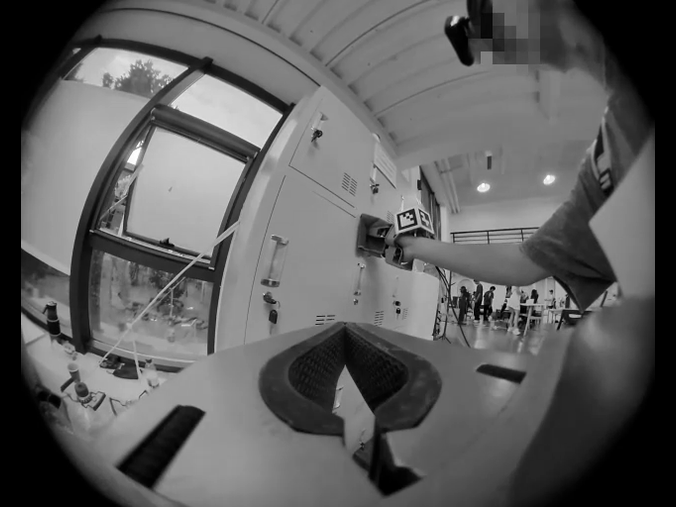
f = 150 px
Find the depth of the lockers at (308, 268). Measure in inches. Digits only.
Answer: 14.3
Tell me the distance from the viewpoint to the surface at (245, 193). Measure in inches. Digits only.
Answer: 33.0
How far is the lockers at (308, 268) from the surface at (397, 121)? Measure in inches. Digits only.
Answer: 76.6
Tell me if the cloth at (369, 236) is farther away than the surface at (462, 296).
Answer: No
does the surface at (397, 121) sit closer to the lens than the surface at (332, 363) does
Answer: No
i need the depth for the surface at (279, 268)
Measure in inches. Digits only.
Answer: 12.3
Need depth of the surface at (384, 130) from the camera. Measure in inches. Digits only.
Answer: 56.4
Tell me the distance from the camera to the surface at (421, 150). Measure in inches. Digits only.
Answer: 55.2
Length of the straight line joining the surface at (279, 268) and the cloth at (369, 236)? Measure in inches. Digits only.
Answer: 12.0
